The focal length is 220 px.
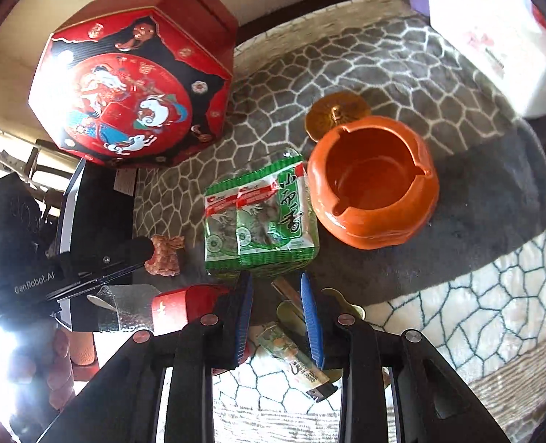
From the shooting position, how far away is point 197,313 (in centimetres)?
15.7

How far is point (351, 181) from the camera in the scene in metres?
0.168

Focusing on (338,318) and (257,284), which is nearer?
(338,318)

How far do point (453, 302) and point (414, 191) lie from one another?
0.096 metres

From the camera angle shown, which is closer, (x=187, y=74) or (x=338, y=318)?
(x=338, y=318)

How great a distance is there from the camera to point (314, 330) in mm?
81

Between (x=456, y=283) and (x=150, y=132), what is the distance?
1.125 feet

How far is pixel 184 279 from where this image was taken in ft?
0.829

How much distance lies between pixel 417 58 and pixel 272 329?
31.4 centimetres

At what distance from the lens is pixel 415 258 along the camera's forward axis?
0.465 feet

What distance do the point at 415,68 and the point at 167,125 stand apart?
28.8cm

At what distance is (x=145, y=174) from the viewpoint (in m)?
0.368

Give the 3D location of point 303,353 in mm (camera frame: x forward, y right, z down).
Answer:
(152, 23, 103)

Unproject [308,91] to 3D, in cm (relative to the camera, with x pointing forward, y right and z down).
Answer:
(22.3, 4.0, -14.8)

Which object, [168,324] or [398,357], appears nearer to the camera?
[398,357]

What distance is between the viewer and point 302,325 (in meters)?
0.166

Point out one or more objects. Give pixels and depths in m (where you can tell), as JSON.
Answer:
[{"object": "ashtray", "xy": [373, 183], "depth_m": 0.161}, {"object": "box", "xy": [131, 89], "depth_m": 0.160}, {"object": "packets", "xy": [262, 220]}, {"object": "lighter", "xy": [295, 358], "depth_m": 0.149}]

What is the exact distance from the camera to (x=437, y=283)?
12.8cm
